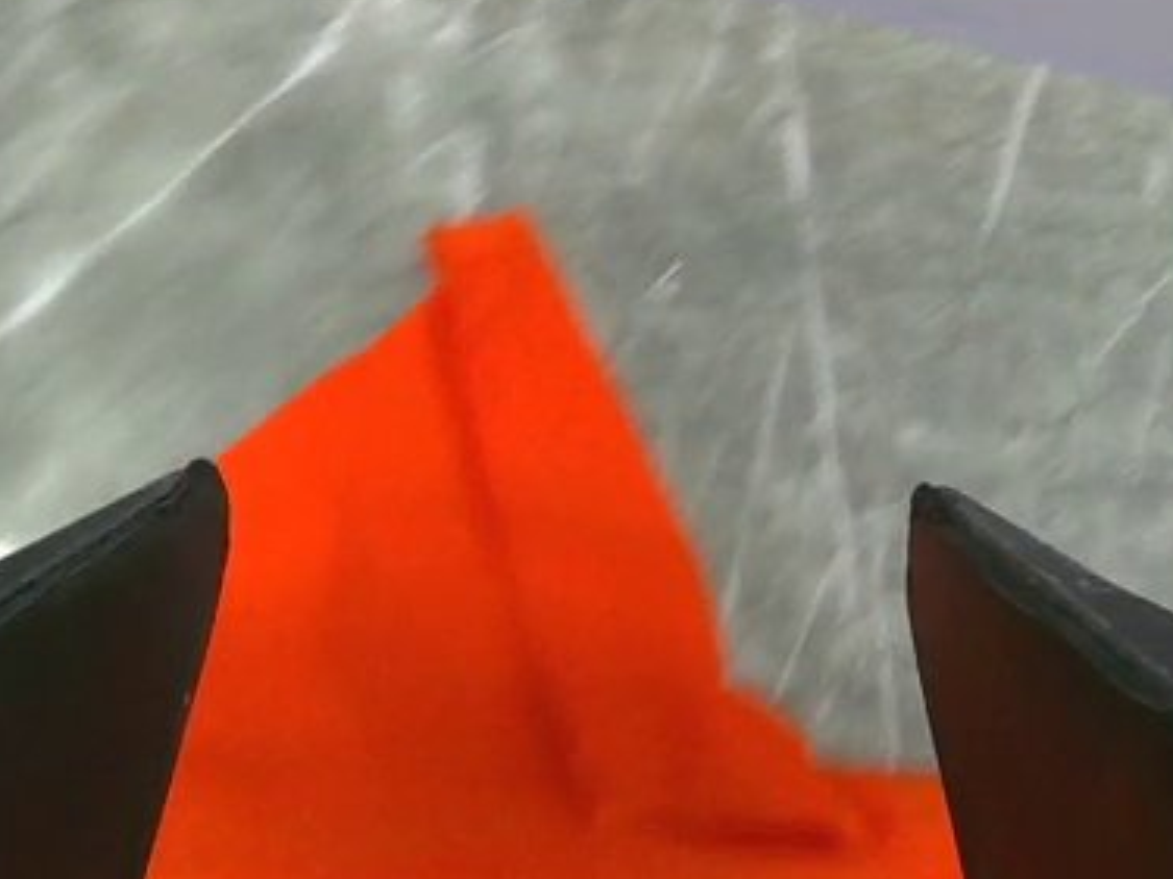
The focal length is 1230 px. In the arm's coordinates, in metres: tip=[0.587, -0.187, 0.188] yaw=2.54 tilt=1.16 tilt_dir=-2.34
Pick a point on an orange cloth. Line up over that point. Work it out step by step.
Orange cloth: pixel (486, 852)
Spot straight below the gripper: (354, 585)
Error right in the picture: about 0.035 m
Error up in the picture: about -0.062 m
Picture right, in the arm's axes = (cos(yaw), sin(yaw)) = (cos(2.54), sin(2.54)) = (-0.824, 0.566)
Picture up, in the arm's axes = (-sin(yaw), cos(yaw)) = (-0.566, -0.824)
Move = error right * picture right + error up * picture up = 0.035 * (-0.824, 0.566) + (-0.062) * (-0.566, -0.824) = (0.006, 0.071) m
New position = tip + move = (0.587, -0.187) + (0.006, 0.071) = (0.593, -0.116) m
Distance to move = sqrt(0.006^2 + 0.071^2) = 0.071 m
Lined up already (within 0.02 m)? 0.071 >= 0.02, so no
